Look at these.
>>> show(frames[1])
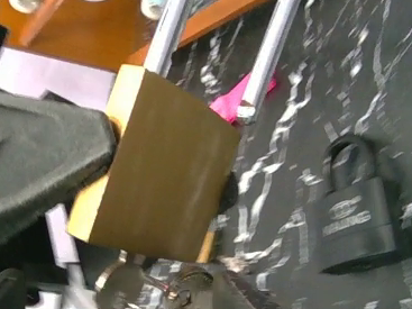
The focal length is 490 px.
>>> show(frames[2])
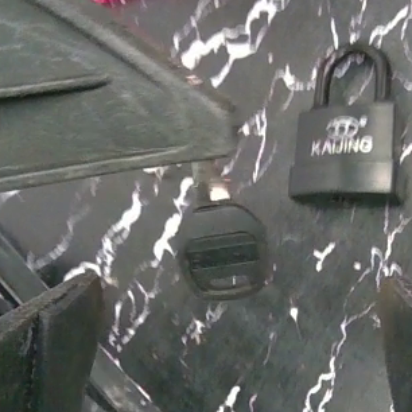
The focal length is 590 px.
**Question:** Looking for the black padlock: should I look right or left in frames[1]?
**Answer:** right

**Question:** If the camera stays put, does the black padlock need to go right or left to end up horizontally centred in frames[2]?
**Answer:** left

